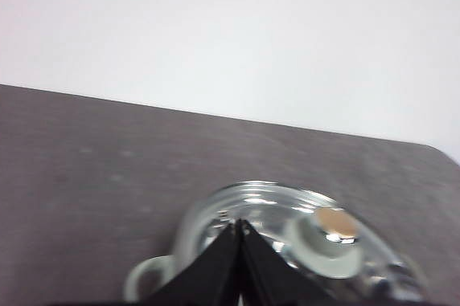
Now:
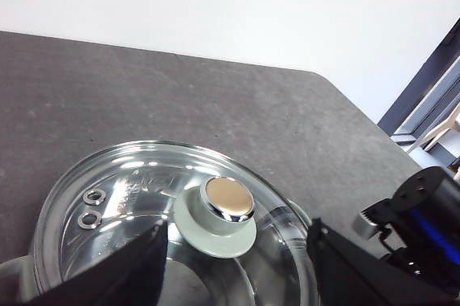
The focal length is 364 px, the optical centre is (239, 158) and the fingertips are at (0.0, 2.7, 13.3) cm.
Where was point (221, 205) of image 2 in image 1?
[327, 229]
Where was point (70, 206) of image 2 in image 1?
[204, 224]
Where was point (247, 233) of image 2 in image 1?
[351, 259]
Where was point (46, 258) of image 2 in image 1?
[185, 257]
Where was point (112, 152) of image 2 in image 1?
[238, 187]
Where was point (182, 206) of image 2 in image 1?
[295, 231]
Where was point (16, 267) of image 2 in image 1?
[161, 264]
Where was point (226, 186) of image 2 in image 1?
[334, 216]
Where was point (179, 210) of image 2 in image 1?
[293, 234]
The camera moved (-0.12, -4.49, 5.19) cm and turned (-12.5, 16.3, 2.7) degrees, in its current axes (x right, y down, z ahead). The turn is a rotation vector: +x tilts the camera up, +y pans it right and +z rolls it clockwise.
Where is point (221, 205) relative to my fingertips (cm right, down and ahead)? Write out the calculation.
In image 1: (327, 229)
Lens distortion: small
Without the rotation = (327, 229) rotated by (12.5, -16.3, -2.7) degrees = (222, 146)
Parallax in y = 146 − 205 = -59 px
Pixels from centre = 146 − 158 = -12 px
Depth = (focal length × move down − pixels from centre × move ahead) / parallax = (364 × (-4.49) − (-12) × 5.19) / (-59) = (-1634.36 − (-62.28)) / (-59) = -1572.08 / (-59) = 26.6 cm
Right of the camera = (x − centre x) × depth / focal length = (221 − 239) × 26.6 / 364 = -1.3 cm
Down from the camera = (y − centre y) × depth / focal length = (205 − 158) × 26.6 / 364 = 3.4 cm
Offset = (right, down, depth) − fingertips = (-1.3, 3.4, 26.6) − (0.0, 2.7, 13.3) = (-1.3, 0.7, 13.3) cm
Between the fingers? no
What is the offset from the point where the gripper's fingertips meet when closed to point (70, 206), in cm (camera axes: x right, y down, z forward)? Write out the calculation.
In image 1: (204, 224)
Lens distortion: small
Without the rotation = (204, 224) rotated by (12.5, -16.3, -2.7) degrees = (96, 149)
Parallax in y = 149 − 206 = -57 px
Pixels from centre = 149 − 158 = -9 px
Depth = (focal length × move down − pixels from centre × move ahead) / parallax = (364 × (-4.49) − (-9) × 5.19) / (-57) = (-1634.36 − (-46.71)) / (-57) = -1587.65 / (-57) = 27.9 cm
Right of the camera ≈ -12.8 cm
Down from the camera ≈ 3.6 cm
Offset = (right, down, depth) − fingertips = (-12.8, 3.6, 27.9) − (0.0, 2.7, 13.3) = (-12.8, 0.9, 14.6) cm
Between the fingers? no
